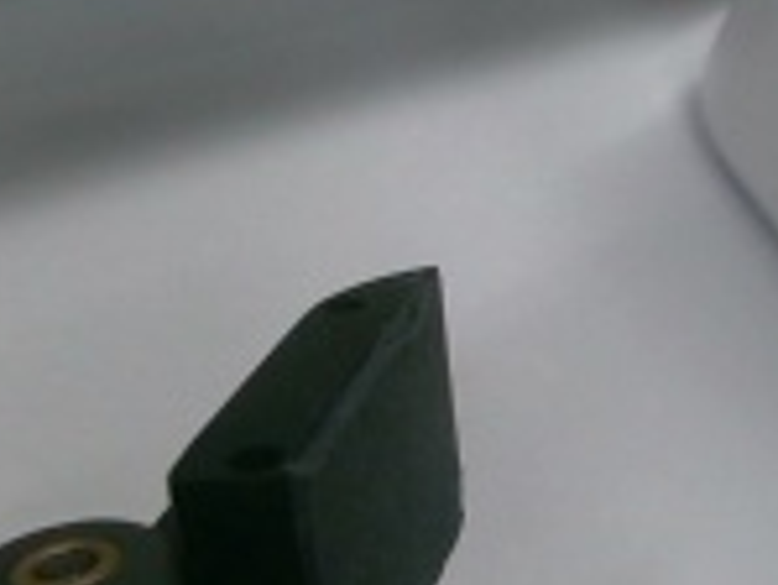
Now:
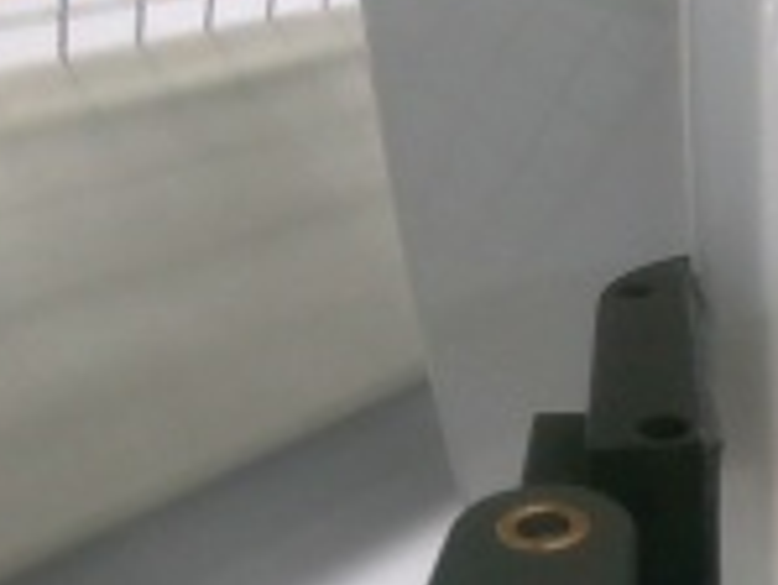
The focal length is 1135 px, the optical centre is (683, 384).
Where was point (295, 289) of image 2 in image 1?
out of view
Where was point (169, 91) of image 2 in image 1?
out of view
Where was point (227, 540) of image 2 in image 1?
out of view
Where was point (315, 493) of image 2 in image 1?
out of view
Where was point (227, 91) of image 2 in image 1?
out of view
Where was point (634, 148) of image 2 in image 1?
out of view
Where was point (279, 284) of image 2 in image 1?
out of view
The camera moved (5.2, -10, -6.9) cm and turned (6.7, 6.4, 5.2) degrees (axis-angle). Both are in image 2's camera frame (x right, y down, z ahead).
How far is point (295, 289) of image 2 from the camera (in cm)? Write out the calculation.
Same point in image 1: out of view, so can't triangulate
Depth by eye ≈ 34.8 cm
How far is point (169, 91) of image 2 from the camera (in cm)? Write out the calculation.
Same point in image 1: out of view, so can't triangulate
Depth by eye ≈ 37.4 cm
